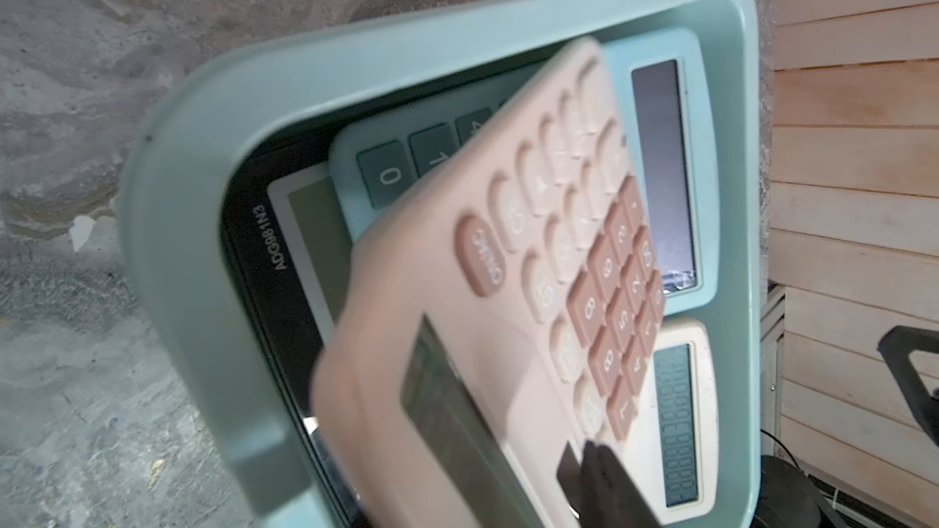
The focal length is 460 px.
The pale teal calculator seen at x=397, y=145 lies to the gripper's left.
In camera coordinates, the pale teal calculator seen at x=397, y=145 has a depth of 0.135 metres.
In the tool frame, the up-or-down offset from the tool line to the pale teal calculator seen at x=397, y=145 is 0.041 metres up.
